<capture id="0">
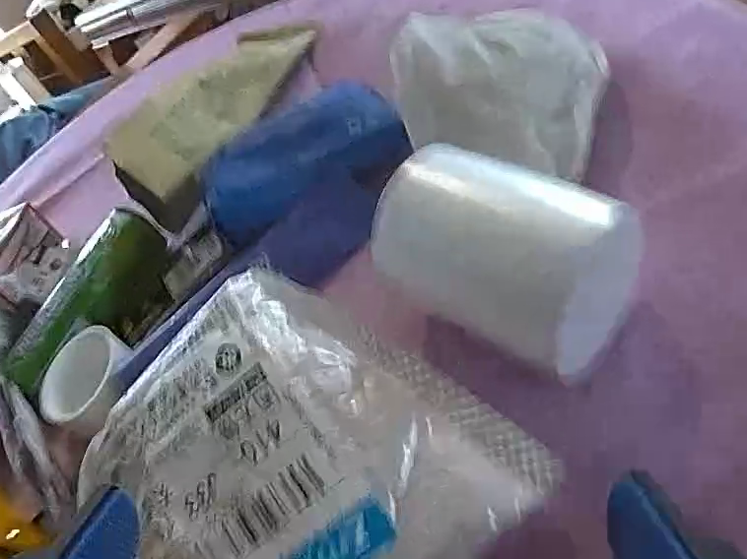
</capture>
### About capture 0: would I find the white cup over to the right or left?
right

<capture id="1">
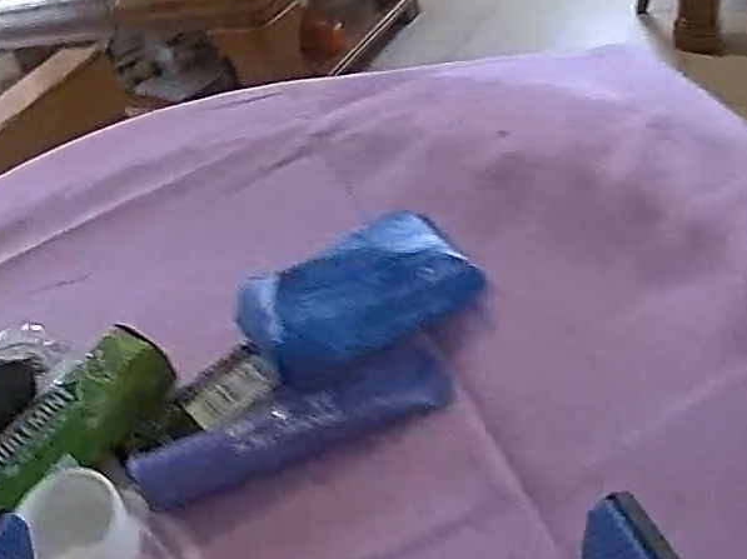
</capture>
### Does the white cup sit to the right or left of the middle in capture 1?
left

